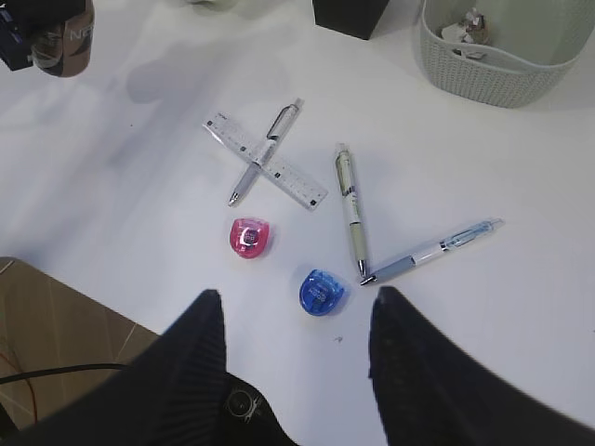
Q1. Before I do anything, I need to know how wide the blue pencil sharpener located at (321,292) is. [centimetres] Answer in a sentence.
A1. The width across the blue pencil sharpener located at (321,292) works out to 4.2 cm.

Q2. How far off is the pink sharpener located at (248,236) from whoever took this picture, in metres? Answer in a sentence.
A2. The z-distance from the camera to the pink sharpener located at (248,236) is 0.463 m.

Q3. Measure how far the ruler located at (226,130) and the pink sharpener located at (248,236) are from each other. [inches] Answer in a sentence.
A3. A straight line from the ruler located at (226,130) to the pink sharpener located at (248,236) would be 5.2 in long.

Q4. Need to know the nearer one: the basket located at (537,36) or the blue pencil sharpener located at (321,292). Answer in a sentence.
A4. Comparing the basket located at (537,36) with the blue pencil sharpener located at (321,292), the nearer to the camera is the blue pencil sharpener.

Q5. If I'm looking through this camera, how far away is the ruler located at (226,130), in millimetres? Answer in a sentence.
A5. The distance from the camera to the ruler located at (226,130) is 517 mm.

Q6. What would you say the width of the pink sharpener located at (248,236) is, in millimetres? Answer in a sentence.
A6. The breadth of the pink sharpener located at (248,236) is about 38 mm.

